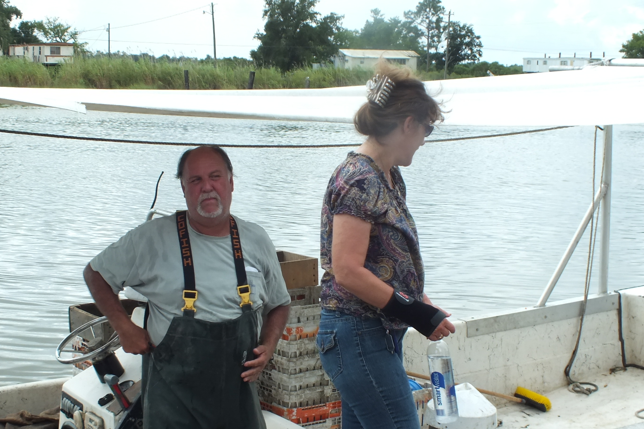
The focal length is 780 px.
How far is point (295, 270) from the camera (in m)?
3.344
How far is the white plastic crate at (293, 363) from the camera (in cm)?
319.7
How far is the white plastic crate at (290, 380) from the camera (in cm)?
319.9
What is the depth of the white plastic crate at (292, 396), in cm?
320.7
